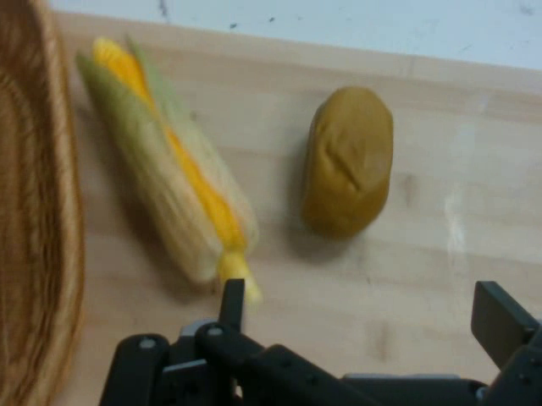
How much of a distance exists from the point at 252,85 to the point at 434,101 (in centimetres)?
13.0

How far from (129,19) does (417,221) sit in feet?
0.856

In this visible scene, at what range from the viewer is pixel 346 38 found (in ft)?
1.277

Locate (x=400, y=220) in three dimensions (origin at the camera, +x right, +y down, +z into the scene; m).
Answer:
(0.085, 0.012, 0.339)

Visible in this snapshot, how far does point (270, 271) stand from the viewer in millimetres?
329

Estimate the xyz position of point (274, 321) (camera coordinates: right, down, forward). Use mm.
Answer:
(2, 74, 318)

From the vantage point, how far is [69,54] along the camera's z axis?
382 mm

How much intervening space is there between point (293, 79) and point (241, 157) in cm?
7.2

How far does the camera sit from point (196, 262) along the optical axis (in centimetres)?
29.4

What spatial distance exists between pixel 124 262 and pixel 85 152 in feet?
0.279

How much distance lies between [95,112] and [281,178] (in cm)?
14.1

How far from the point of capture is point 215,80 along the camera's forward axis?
0.377 metres

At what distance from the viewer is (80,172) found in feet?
1.156

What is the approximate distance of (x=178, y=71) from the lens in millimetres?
380

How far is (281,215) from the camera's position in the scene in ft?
1.119

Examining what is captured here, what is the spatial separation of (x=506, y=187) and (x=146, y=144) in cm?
23.5

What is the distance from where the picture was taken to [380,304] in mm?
321

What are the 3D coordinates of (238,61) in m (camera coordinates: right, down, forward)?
(-0.025, -0.105, 0.381)
